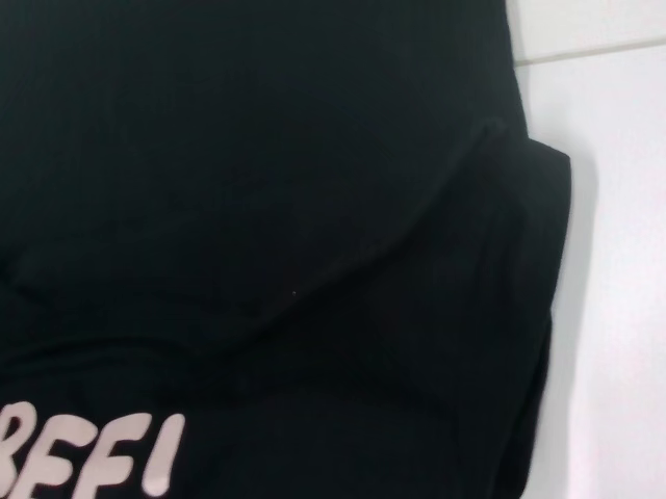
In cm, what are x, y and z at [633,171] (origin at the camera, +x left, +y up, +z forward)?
(-12.9, 3.5, 28.0)

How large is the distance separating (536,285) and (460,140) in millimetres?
87

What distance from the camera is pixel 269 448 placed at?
0.28 meters

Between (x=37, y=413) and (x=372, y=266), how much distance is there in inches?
7.57

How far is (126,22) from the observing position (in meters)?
0.45

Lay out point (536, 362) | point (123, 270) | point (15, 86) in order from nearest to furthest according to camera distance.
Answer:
point (536, 362)
point (123, 270)
point (15, 86)

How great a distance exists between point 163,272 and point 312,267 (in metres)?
0.09

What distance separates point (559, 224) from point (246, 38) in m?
0.23

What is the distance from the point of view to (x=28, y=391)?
0.34 m

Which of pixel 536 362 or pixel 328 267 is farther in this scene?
pixel 328 267

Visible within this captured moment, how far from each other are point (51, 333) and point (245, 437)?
0.465 feet

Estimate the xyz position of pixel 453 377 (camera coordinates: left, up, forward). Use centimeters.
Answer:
(-4.8, -5.4, 26.9)

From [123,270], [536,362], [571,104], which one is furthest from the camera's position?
[123,270]

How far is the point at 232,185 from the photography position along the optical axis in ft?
1.17

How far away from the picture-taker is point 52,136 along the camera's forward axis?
1.410 feet

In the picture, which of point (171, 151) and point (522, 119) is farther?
point (171, 151)

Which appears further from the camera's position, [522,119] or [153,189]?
[153,189]

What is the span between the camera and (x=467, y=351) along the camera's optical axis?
271 millimetres

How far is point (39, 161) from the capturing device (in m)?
0.42

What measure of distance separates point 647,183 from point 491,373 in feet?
0.35

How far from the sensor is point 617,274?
0.868 ft

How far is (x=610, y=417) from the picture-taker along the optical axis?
24.4 cm

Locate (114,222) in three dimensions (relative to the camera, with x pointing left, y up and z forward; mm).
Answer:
(133, 17, 376)
